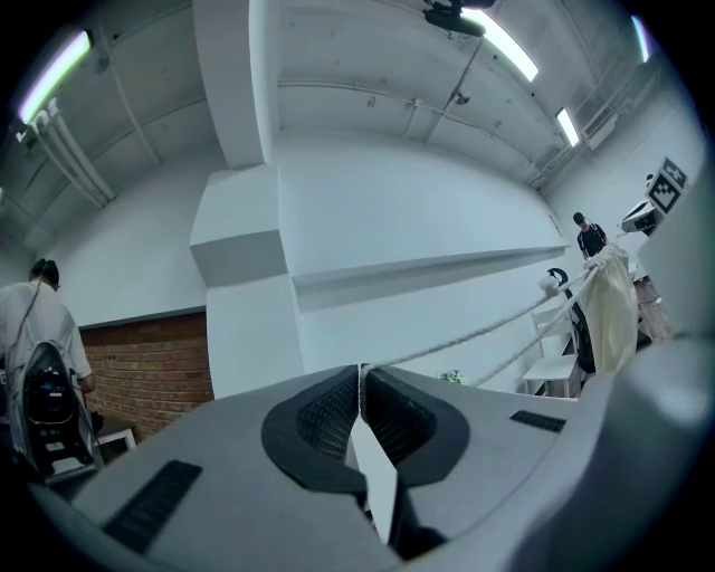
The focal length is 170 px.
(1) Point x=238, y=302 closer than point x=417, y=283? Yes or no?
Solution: yes
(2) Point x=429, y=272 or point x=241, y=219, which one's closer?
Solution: point x=241, y=219
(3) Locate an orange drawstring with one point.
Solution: no orange drawstring visible
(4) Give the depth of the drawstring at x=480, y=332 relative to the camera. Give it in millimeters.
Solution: 1050
